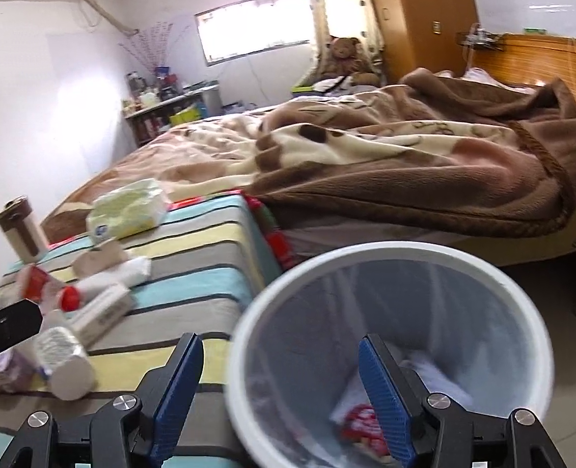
Need depth of the white trash bin @ (392, 256) from the camera. Use a full sentence.
Along the camera's viewing axis, the white trash bin @ (392, 256) is 0.292 m out.

please estimate depth for the red can @ (359, 421)
Use a full sentence.
In this image, the depth of the red can @ (359, 421) is roughly 0.248 m.

Can you tell how far the spot at pixel (424, 238) is from the camera? Use a full sentence.
The spot at pixel (424, 238) appears at a camera distance of 0.523 m.

Is the spot at pixel (450, 61) located more distant from the camera compared to the spot at pixel (480, 426)?
Yes

For this image, determine the depth of the spot at pixel (213, 344). Use a full sentence.
The spot at pixel (213, 344) sits 0.237 m from the camera.

What's the range from the camera to the spot at pixel (167, 405)? Use a full sentence.
In camera coordinates, the spot at pixel (167, 405) has a depth of 0.072 m.

Estimate the distance between the camera and the spot at pixel (343, 428). Use a full sentence.
The image puts the spot at pixel (343, 428) at a depth of 0.258 m.

Tell me how far into the scene the spot at pixel (103, 19) sits, measured from the camera. Use a full sentence.
By my estimate, the spot at pixel (103, 19) is 1.839 m from the camera.

